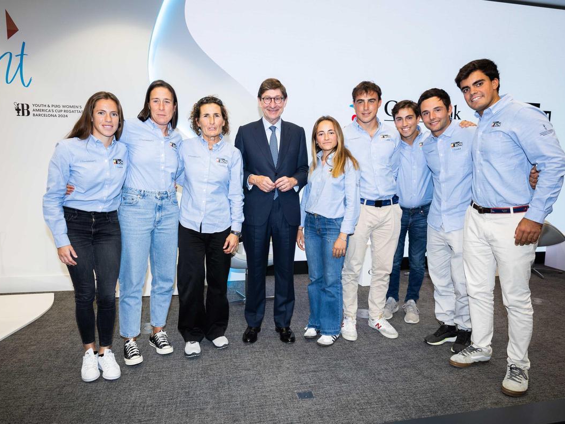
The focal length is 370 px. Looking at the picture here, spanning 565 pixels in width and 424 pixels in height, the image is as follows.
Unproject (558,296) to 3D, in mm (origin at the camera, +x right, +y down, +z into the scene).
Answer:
(2955, 902, 4108)

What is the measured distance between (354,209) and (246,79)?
2497 mm

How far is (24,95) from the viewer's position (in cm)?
391

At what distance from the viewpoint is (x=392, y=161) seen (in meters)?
2.95

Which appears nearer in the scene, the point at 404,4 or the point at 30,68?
the point at 30,68

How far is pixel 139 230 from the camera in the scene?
237 centimetres

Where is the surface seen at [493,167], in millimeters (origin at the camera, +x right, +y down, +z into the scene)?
(1252, -264, 2259)

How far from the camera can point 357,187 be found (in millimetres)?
2692

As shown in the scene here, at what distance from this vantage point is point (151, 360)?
255cm

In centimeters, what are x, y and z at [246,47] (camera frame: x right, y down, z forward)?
(-43, -193, 435)

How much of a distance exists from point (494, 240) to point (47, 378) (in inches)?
113

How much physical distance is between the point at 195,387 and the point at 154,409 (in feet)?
0.91

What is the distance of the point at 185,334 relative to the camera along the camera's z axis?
8.66 ft

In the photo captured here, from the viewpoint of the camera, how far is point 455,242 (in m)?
2.75

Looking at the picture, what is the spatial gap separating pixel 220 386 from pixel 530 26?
19.8 feet

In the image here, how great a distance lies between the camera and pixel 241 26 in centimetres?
431

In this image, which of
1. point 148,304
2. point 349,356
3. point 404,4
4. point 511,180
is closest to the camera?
point 511,180

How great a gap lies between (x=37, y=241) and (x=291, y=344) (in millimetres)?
3161

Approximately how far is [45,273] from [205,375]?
9.31 feet

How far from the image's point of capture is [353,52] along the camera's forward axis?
15.4ft

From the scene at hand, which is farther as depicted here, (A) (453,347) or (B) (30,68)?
(B) (30,68)

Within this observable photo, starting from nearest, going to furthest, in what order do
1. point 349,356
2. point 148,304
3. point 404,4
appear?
point 349,356, point 148,304, point 404,4

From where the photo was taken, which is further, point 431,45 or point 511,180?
point 431,45
